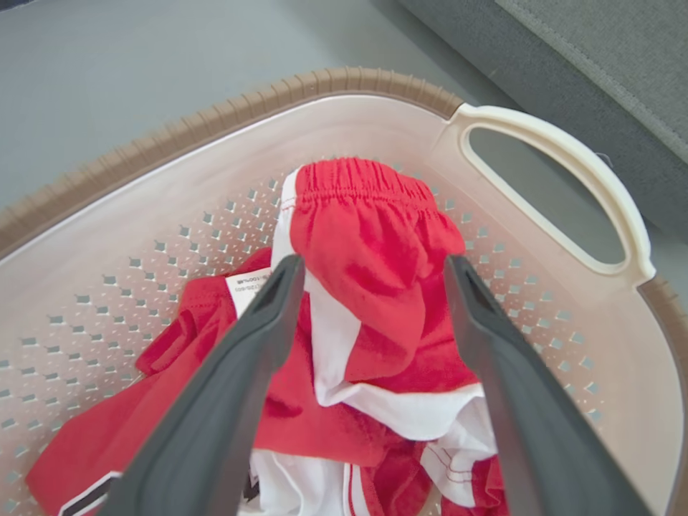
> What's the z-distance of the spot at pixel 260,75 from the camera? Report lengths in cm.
Looks like 33.3 cm.
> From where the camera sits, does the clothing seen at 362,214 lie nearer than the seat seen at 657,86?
Yes.
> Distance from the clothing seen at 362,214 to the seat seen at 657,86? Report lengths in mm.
~241 mm
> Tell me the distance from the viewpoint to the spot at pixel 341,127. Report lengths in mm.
Around 176 mm.
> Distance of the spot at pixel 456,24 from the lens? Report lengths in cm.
It's 32.1 cm away.
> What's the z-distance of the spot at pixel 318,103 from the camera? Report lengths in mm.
Around 157 mm.
